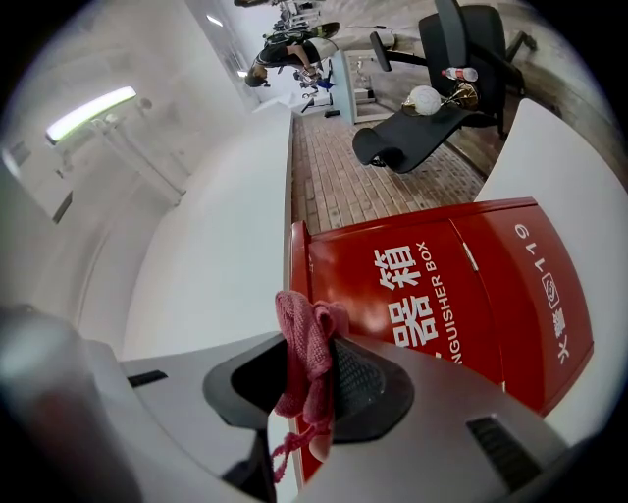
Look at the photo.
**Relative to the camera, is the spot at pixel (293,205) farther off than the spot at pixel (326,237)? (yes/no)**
yes

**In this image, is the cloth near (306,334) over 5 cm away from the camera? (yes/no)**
yes

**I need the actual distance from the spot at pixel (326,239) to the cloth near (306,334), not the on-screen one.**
11.8 cm

